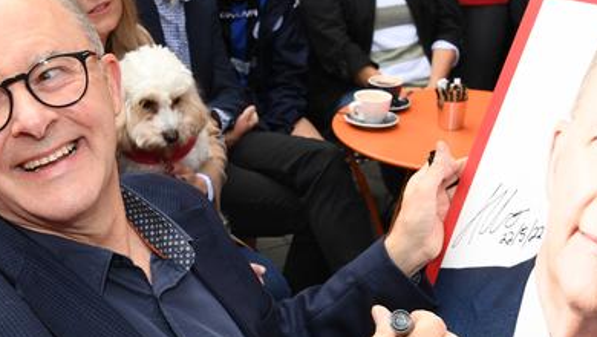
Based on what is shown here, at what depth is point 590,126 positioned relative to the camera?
1.05m

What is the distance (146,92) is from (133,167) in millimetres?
277

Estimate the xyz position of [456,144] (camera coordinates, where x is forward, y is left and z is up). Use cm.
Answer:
(271, -56, 8)

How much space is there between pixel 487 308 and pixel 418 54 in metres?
2.64

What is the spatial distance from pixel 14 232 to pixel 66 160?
0.13m

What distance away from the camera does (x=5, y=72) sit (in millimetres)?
1099

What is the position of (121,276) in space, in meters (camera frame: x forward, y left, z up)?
(1.20, 0.28, -0.17)

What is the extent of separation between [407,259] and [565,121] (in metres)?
0.38

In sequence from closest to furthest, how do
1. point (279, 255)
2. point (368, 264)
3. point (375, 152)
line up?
1. point (368, 264)
2. point (375, 152)
3. point (279, 255)

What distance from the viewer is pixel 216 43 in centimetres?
316

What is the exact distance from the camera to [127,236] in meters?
1.32

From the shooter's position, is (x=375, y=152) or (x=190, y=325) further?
(x=375, y=152)

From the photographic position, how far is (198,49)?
3.08 m

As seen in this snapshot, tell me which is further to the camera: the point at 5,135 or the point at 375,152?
the point at 375,152

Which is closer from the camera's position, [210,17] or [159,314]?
[159,314]

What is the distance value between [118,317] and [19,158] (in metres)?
0.28

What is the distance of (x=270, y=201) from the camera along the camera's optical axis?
292 centimetres

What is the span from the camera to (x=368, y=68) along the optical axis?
354cm

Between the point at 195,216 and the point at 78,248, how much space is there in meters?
0.34

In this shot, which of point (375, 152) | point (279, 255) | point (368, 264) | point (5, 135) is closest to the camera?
point (5, 135)

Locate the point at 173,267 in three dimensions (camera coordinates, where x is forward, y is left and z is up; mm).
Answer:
(1333, 217, -171)

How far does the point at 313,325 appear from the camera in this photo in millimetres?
1520

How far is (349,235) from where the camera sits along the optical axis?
2959 millimetres
